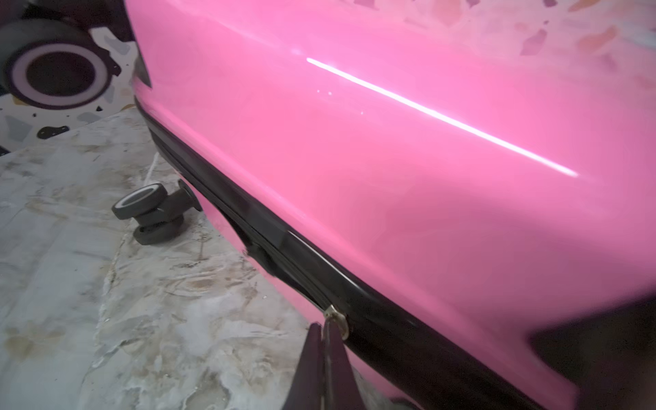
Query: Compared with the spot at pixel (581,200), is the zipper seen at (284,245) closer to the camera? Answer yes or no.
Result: no
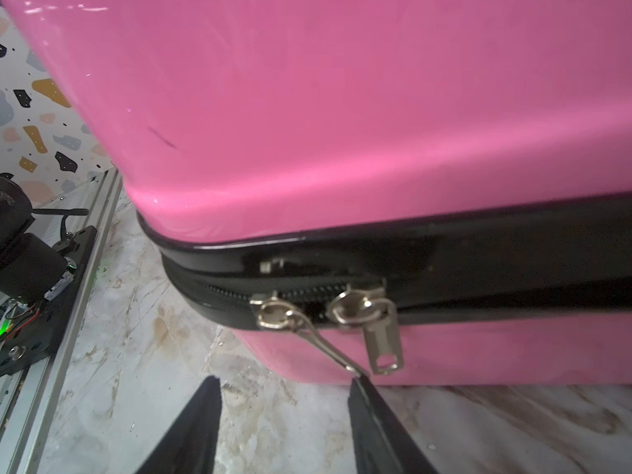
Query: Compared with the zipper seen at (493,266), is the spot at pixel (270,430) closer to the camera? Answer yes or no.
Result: no
